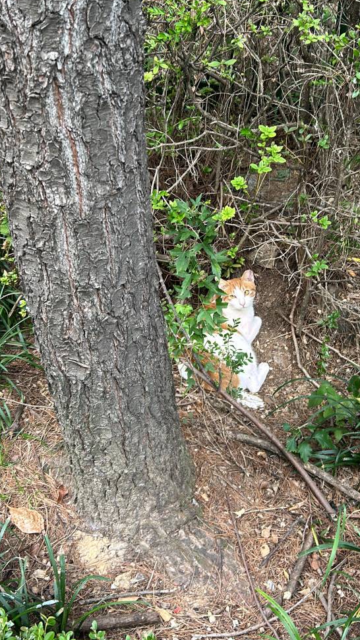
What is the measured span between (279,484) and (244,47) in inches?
73.9

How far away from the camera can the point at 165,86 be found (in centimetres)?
272

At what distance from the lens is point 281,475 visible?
2694mm

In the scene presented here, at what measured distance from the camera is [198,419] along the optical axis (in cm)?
287

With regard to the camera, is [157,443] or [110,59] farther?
[157,443]

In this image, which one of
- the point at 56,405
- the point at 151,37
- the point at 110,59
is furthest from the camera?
the point at 151,37

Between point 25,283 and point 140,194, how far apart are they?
1.49ft

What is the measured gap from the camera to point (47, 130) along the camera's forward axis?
157cm

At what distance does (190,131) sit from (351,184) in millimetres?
835

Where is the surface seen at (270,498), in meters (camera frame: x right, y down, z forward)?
(0.38, 0.74, 2.63)

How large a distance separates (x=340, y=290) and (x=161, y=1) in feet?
5.80

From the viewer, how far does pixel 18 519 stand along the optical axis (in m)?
2.40

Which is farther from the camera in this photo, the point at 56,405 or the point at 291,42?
the point at 291,42

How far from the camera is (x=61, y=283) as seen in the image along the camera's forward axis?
182cm

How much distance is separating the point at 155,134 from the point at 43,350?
1.29 metres

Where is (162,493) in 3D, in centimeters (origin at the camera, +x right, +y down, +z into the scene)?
(-7, 65, 235)

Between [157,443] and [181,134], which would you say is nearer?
[157,443]

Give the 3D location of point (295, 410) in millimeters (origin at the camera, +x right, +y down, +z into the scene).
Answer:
(561, 437, 3001)

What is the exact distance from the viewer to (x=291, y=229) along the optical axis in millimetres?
2988

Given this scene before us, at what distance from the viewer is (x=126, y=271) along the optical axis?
1853 mm

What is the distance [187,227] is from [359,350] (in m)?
1.35

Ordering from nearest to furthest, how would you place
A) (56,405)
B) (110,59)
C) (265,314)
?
(110,59)
(56,405)
(265,314)

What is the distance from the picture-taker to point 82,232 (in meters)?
1.73
